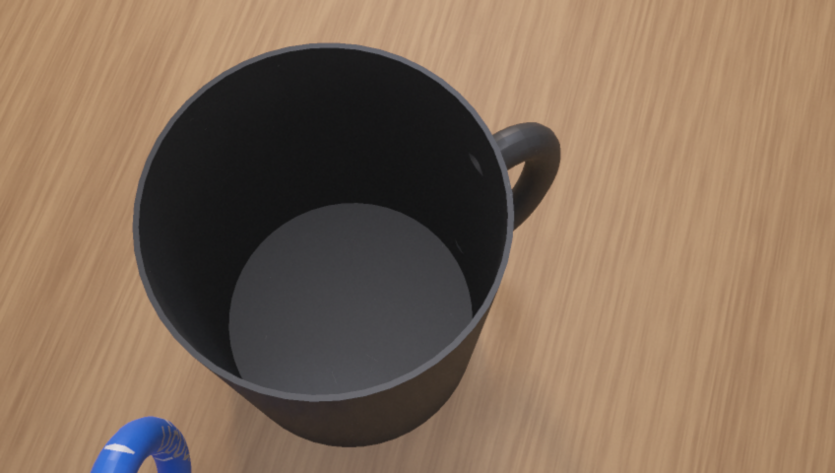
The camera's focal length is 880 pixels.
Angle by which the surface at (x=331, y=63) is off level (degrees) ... 90 degrees
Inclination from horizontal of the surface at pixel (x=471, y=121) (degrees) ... 89 degrees
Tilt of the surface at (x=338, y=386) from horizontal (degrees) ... 0 degrees
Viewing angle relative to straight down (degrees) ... 18 degrees
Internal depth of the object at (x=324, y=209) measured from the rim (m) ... 0.107 metres
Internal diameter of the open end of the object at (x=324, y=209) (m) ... 0.084 metres
